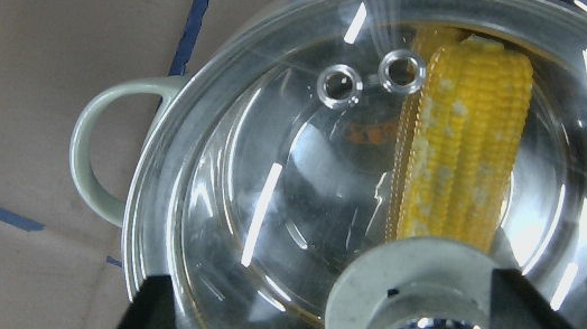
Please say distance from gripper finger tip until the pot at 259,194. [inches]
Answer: 5.8 inches.
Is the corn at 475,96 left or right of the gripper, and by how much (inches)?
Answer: 2.8 inches to the right.
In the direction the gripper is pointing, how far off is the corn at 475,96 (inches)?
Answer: 3.1 inches.
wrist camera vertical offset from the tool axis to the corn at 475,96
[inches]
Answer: 1.9 inches up.
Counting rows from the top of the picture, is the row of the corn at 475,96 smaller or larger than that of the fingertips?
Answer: Smaller.
